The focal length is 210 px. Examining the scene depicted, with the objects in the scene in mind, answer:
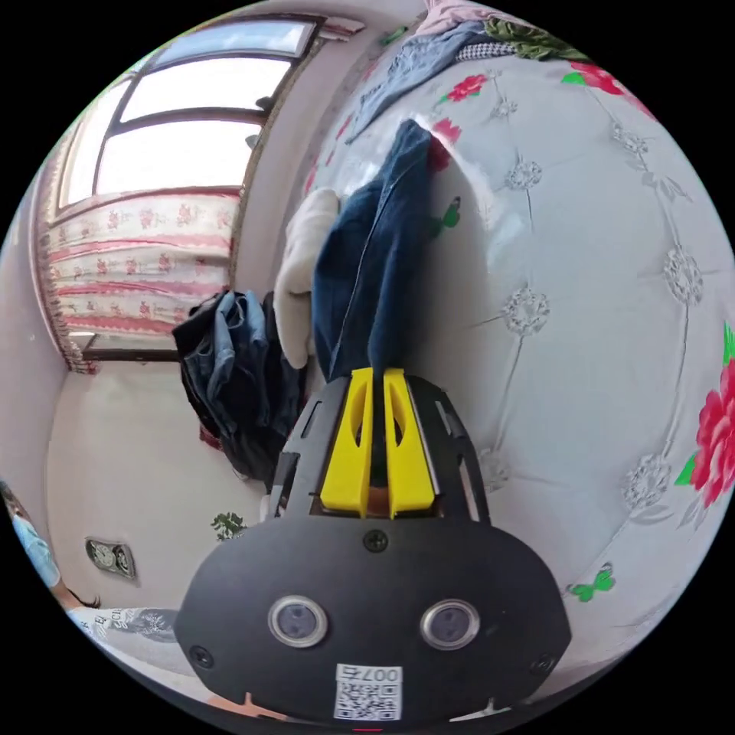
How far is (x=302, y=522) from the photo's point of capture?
0.158 ft

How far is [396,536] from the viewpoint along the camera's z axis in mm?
45
